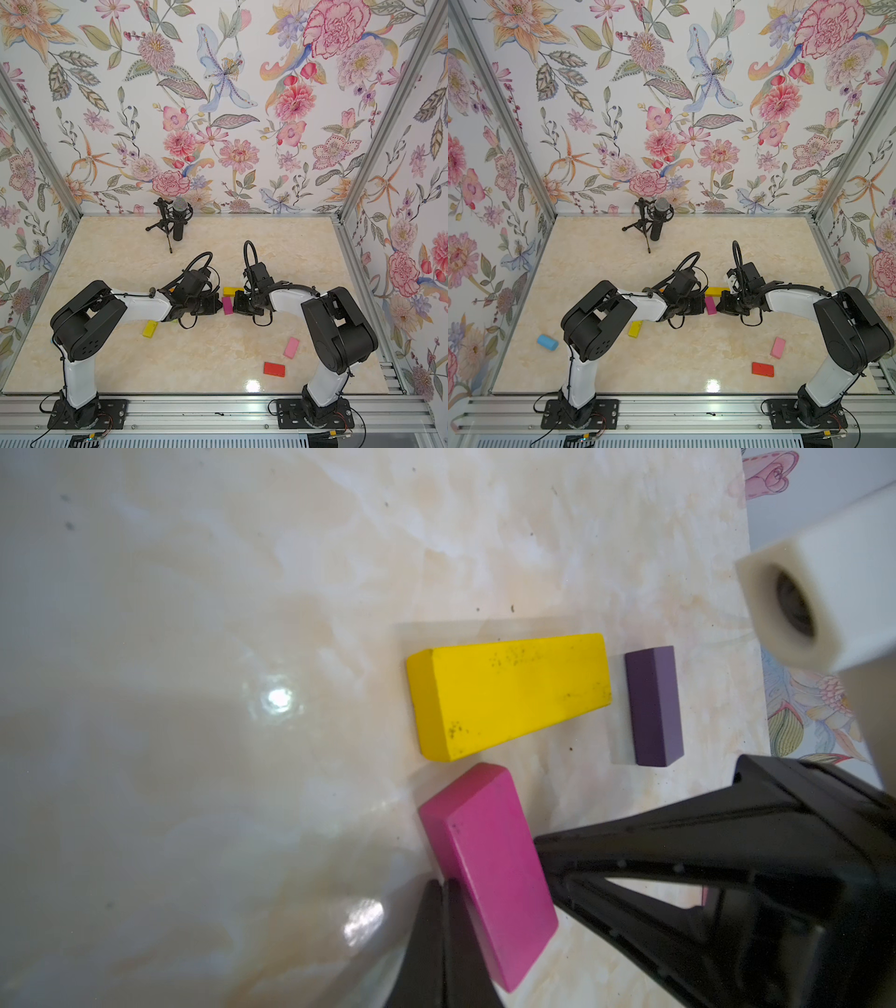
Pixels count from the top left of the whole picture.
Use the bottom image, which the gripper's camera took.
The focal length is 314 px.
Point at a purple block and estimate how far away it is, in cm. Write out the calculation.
Location: (652, 706)
Edge pixels: (628, 710), (679, 704)
Apparent size = sqrt((679 - 628)^2 + (710 - 704)^2) = 51 px
Physical size ≈ 2.8 cm
Distance from the camera = focal length * physical size / apparent size = 314 * 2.8 / 51 = 17.2 cm
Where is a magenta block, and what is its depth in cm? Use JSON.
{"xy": [488, 873], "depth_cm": 9.1}
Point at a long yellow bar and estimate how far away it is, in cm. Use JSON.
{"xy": [509, 697], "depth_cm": 10.0}
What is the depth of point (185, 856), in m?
0.06
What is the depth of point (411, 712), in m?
0.10
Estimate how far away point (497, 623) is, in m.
0.12
